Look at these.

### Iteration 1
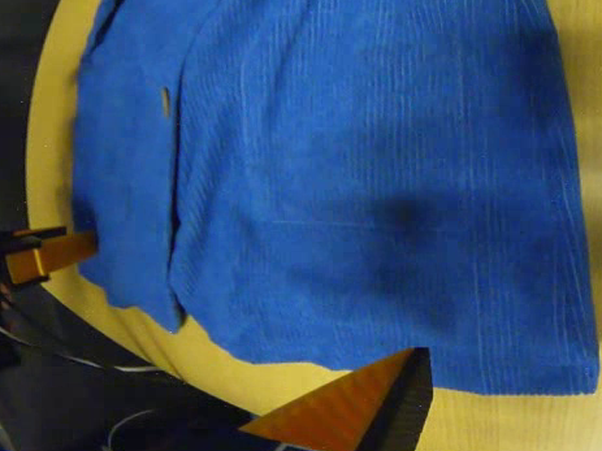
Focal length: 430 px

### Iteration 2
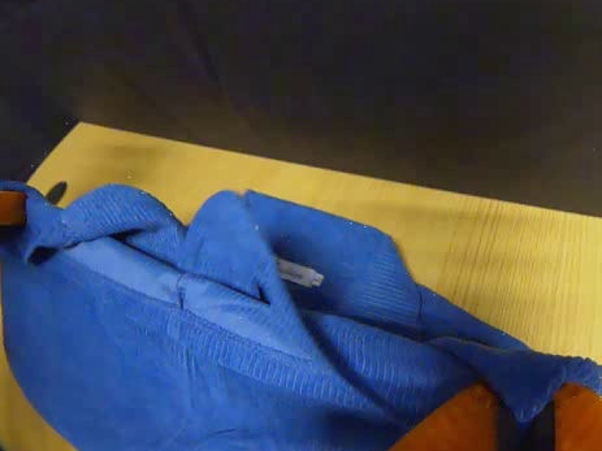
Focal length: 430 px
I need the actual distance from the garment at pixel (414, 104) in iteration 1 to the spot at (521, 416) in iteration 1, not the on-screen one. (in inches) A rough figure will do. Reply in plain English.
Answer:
About 7 inches.
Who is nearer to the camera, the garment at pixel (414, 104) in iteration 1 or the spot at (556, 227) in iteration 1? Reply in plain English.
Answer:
Should be the spot at (556, 227) in iteration 1.

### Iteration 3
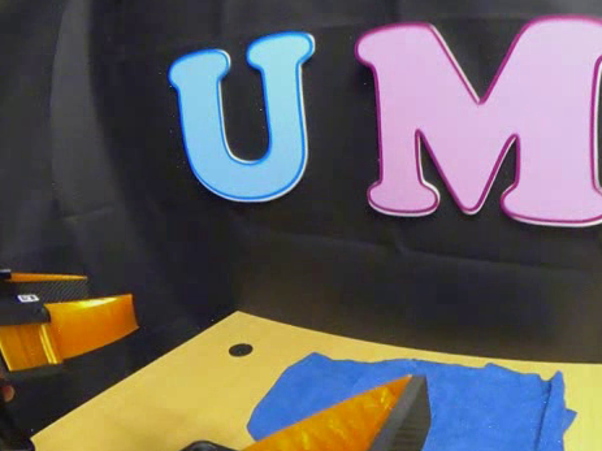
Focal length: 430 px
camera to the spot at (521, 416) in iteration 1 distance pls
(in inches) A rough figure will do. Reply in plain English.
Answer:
Close to 6 inches.
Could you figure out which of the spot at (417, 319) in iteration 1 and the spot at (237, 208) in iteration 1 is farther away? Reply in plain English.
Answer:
Looks like the spot at (237, 208) in iteration 1.
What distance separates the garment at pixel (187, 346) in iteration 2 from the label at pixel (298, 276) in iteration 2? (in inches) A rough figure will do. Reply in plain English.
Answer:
Somewhere around 4 inches.
